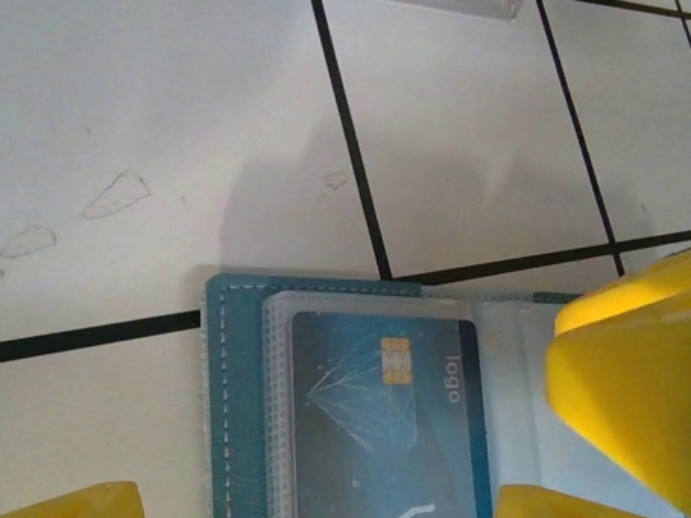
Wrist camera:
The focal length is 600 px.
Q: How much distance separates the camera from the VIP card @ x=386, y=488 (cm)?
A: 13.3
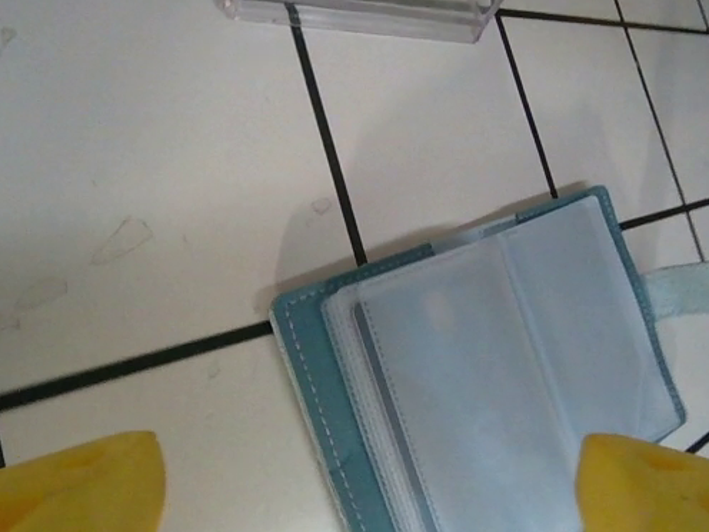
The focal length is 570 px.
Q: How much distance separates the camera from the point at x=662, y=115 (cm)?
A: 28.7
